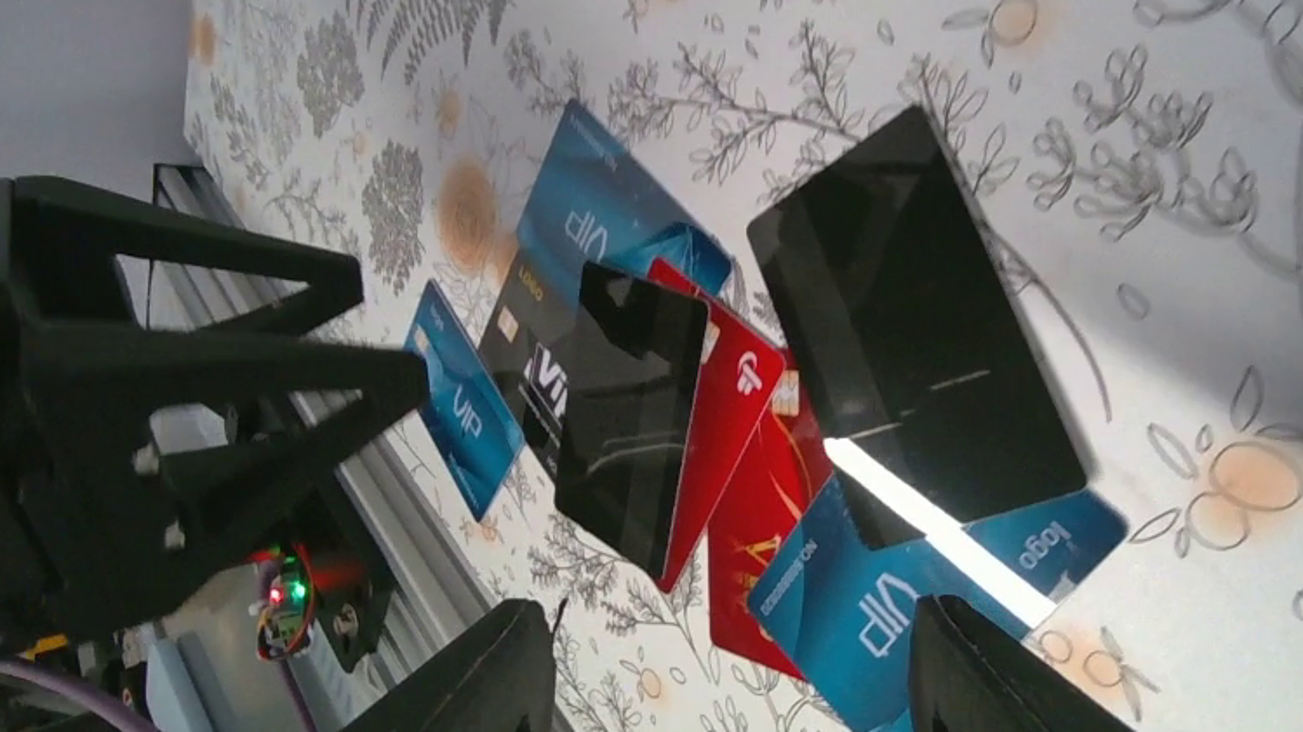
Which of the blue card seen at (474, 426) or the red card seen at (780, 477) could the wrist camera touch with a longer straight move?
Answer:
the blue card
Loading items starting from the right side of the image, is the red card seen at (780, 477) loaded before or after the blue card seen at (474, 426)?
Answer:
before
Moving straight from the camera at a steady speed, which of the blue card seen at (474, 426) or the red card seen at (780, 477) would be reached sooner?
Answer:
the red card
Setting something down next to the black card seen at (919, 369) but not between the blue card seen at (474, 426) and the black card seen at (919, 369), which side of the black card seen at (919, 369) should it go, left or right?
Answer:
right
